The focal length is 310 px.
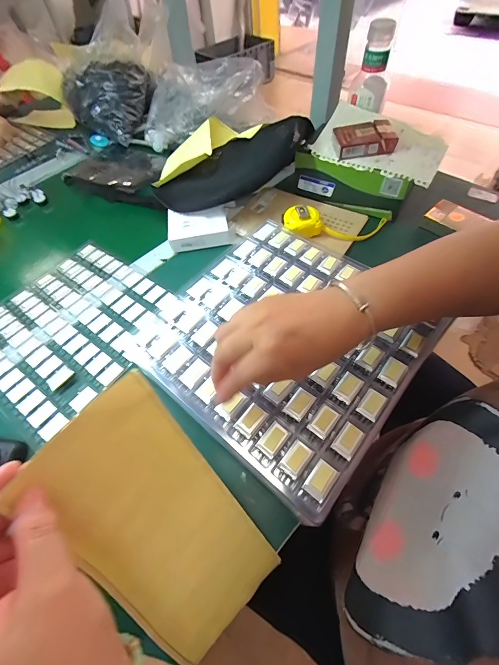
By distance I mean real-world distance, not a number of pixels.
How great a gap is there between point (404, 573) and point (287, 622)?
0.346 metres

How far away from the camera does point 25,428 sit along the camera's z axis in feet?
1.204

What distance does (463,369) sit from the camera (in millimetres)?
1141

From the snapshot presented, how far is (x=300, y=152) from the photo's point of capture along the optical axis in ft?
1.675

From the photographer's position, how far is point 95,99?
26.67 inches

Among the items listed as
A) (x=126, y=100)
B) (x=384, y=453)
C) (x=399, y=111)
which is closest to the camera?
(x=384, y=453)

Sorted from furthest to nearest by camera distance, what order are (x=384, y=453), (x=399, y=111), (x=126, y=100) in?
(x=399, y=111), (x=126, y=100), (x=384, y=453)

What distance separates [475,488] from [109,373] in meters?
0.399

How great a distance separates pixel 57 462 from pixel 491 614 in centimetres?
26.8

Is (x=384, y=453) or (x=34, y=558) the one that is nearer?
(x=34, y=558)

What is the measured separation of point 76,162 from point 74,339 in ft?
1.659

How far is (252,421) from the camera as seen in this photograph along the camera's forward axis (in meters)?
0.294

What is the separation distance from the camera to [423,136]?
47.9 centimetres

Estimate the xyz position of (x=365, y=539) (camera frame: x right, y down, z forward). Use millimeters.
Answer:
(99, 177, 262)

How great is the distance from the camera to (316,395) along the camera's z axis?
302mm

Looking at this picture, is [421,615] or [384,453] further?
[384,453]

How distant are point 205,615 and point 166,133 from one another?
825 millimetres

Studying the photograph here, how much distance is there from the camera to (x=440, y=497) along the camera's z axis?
9.50 inches

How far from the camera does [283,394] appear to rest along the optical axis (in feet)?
0.996

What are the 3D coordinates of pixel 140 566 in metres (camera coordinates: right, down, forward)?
(-0.086, 0.183, 0.241)

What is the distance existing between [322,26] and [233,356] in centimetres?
59.5

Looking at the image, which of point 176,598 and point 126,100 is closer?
point 176,598

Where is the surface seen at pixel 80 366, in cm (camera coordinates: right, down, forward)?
(-22.7, 4.6, 41.4)
